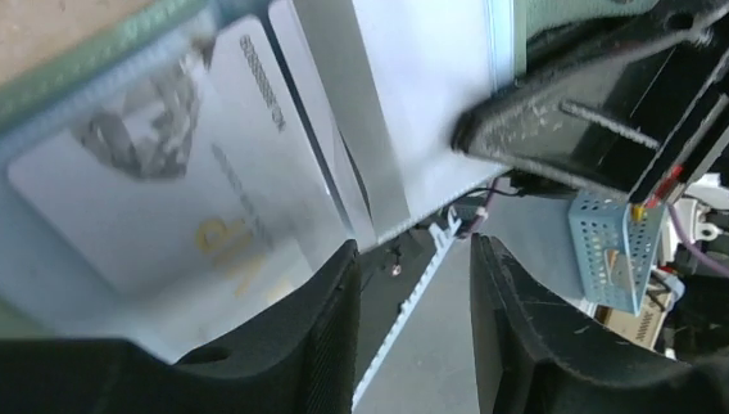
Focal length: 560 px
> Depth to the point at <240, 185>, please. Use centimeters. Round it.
The point at <240, 185> sits about 14 centimeters away.
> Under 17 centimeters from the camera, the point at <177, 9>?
Yes
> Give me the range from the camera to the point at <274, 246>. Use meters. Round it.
Its depth is about 0.15 meters.
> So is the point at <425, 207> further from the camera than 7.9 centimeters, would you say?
Yes
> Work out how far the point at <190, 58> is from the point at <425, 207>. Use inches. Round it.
They're about 4 inches apart.
